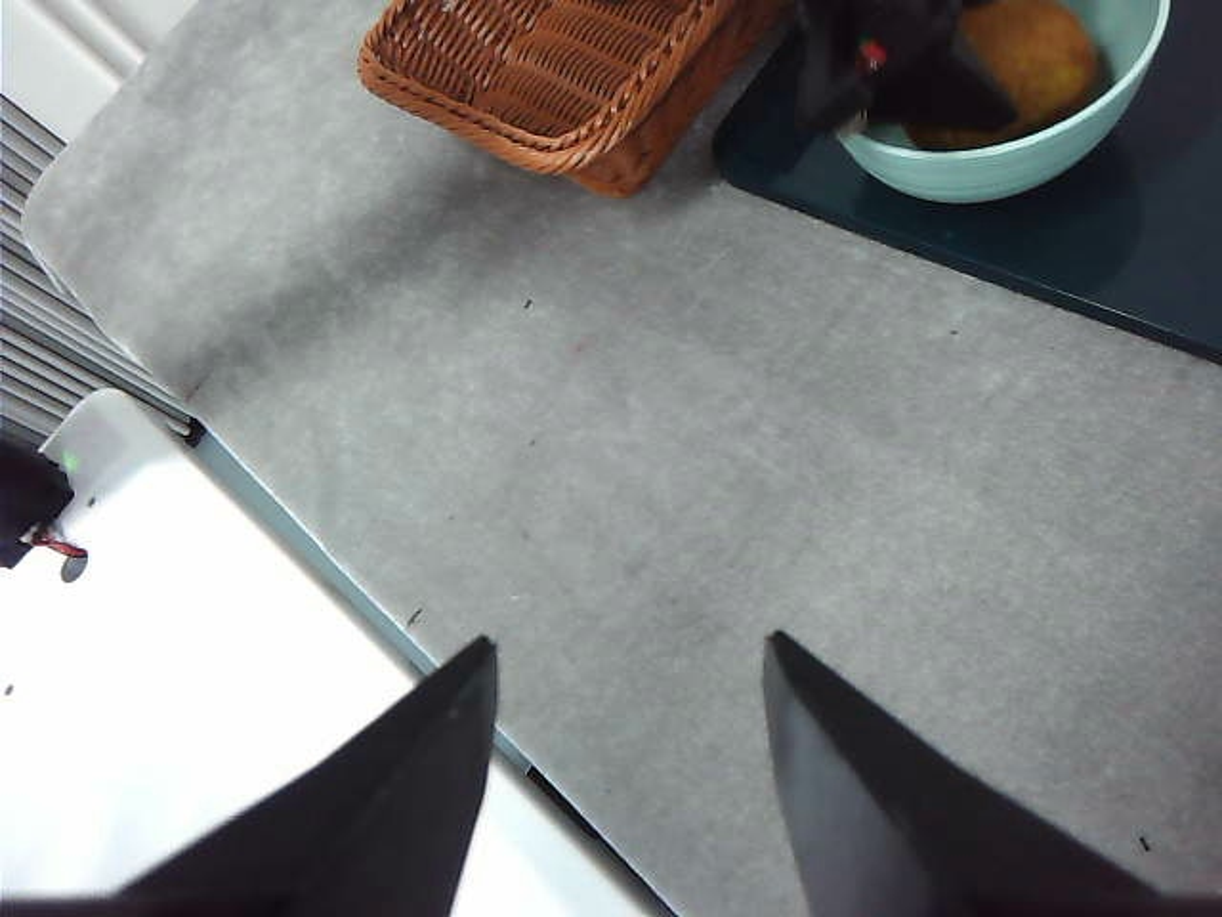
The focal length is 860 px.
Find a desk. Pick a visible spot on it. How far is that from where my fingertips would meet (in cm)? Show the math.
Where the fingertips would meet: pixel (633, 662), depth: about 12.3 cm
Desk: pixel (726, 480), depth: about 34.1 cm
Ahead = object depth - fingertip depth = 34.1 - 12.3 = 21.8 cm
Right of the fingertips: about 3.9 cm
Down from the fingertips: about -2.0 cm
Total distance = sqrt(ahead^2 + right^2 + down^2) = sqrt(21.8^2 + 3.9^2 + (-2.0)^2) = 22.2 cm
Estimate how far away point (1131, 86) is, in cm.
27.9
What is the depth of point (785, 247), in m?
0.376
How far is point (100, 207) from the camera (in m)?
0.621
